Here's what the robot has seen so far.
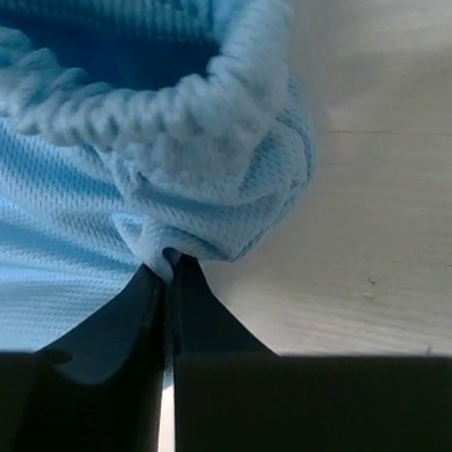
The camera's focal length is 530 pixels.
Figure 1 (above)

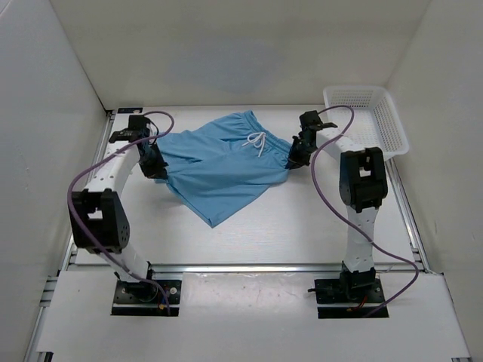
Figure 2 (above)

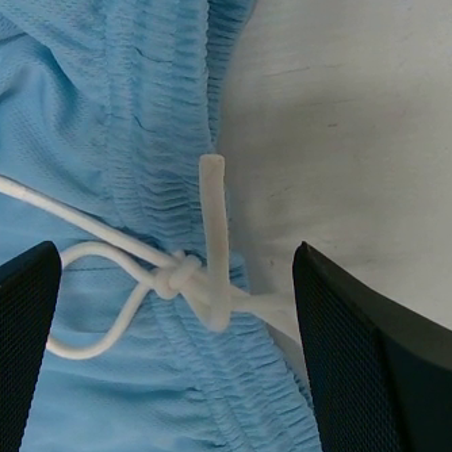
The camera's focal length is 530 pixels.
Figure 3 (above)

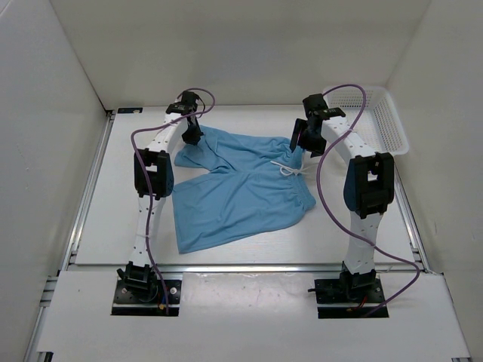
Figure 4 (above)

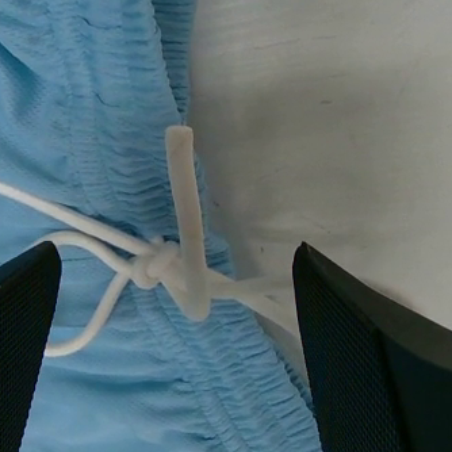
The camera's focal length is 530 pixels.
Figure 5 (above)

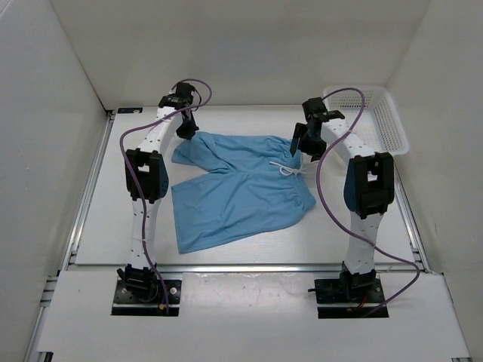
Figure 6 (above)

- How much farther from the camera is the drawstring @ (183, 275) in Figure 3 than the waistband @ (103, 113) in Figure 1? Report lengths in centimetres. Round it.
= 10
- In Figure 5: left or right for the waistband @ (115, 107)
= left
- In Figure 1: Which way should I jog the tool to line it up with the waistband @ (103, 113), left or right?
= left
